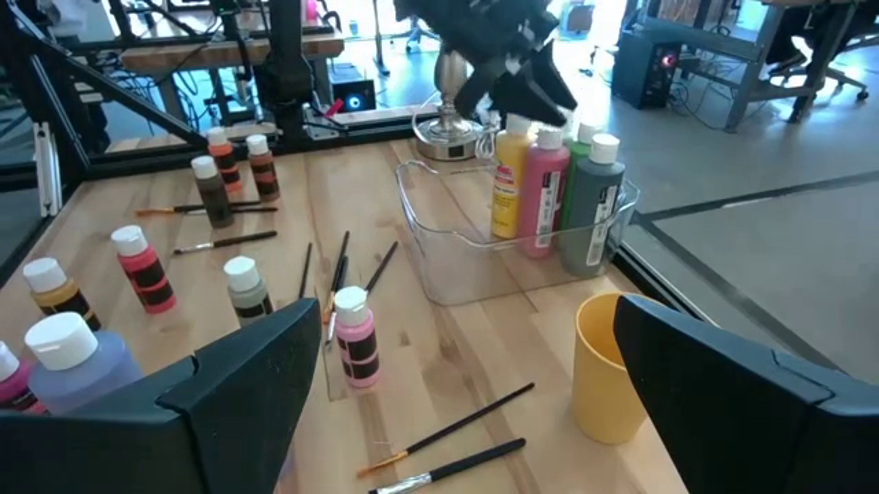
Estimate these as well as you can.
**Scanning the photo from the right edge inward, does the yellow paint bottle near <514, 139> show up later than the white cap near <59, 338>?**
no

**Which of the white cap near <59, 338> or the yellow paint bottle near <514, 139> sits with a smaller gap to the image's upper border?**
the yellow paint bottle

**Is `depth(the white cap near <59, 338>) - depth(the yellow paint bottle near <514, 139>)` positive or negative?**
negative

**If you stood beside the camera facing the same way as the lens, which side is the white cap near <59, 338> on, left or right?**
left

